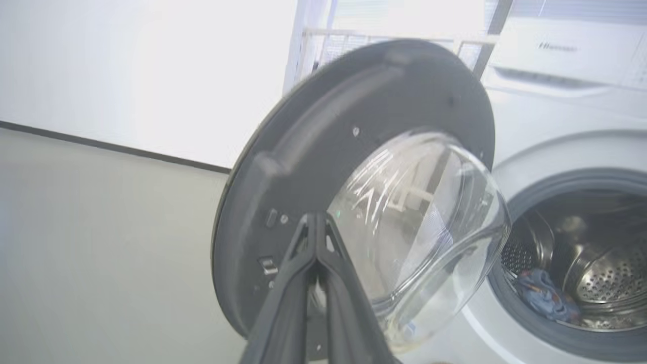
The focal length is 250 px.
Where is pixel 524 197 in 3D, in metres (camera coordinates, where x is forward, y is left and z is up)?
(0.398, -0.330, -0.037)

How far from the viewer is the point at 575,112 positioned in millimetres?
344

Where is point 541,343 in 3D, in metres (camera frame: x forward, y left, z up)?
(0.397, -0.370, -0.288)

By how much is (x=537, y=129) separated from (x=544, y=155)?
0.04 m

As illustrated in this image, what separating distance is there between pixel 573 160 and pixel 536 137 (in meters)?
0.06

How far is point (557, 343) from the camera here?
382 millimetres

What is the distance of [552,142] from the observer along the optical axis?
0.37 metres

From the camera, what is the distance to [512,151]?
40.0cm

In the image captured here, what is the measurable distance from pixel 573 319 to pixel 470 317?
0.613 ft

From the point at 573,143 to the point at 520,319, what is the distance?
31.8 cm

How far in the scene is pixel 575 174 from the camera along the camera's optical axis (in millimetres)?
352

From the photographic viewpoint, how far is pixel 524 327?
0.42 metres

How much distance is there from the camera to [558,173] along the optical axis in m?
0.36

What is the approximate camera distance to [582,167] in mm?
346
